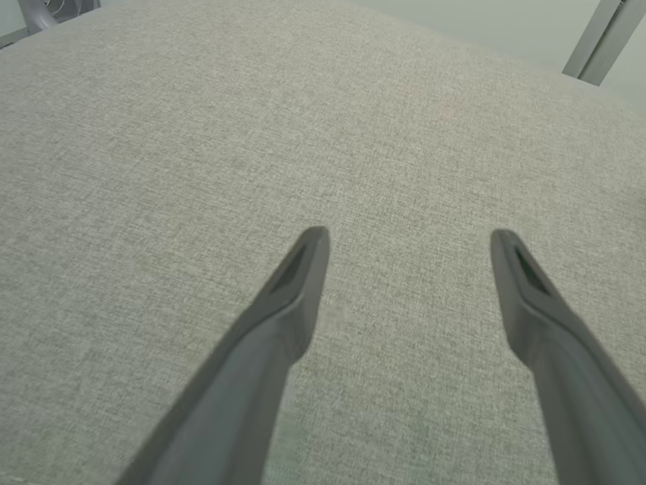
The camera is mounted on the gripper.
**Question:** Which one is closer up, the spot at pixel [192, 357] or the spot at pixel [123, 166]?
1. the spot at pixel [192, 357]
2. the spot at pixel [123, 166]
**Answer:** 1. the spot at pixel [192, 357]

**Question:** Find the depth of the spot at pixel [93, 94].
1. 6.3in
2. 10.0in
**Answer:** 2. 10.0in

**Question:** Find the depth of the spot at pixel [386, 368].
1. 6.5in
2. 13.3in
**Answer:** 1. 6.5in

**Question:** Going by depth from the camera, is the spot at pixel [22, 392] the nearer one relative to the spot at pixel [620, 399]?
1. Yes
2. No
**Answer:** 2. No

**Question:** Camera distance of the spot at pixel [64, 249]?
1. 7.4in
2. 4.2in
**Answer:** 1. 7.4in

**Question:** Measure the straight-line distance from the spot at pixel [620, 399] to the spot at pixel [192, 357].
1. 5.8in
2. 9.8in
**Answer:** 1. 5.8in

